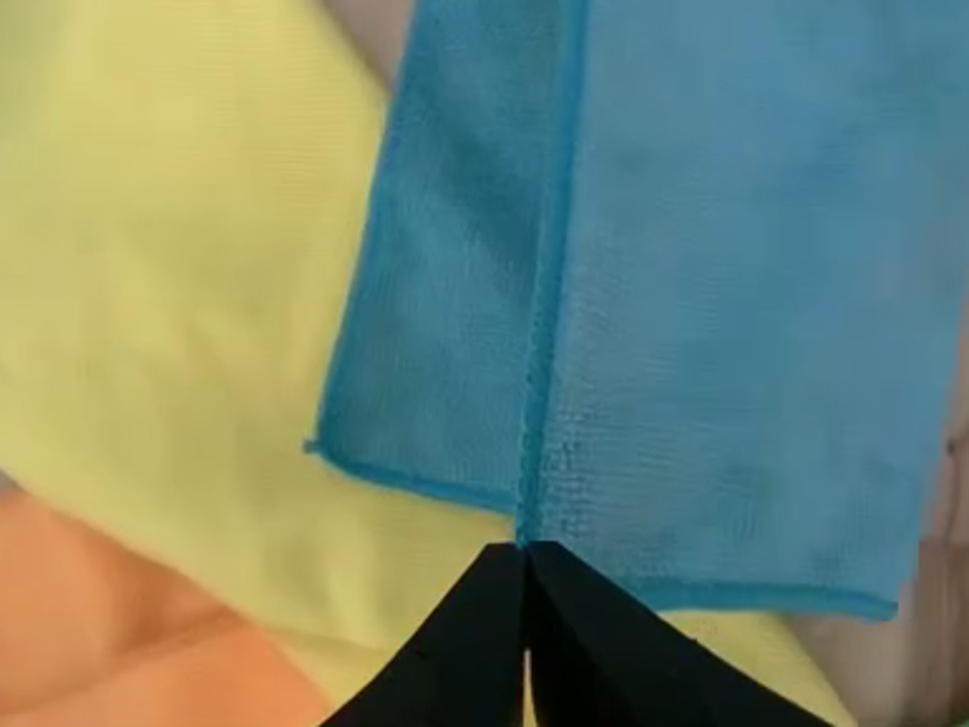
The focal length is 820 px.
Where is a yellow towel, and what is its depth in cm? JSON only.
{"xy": [74, 149], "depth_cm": 26.1}
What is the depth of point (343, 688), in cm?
22.5
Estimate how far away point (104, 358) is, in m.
0.246
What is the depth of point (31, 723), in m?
0.257
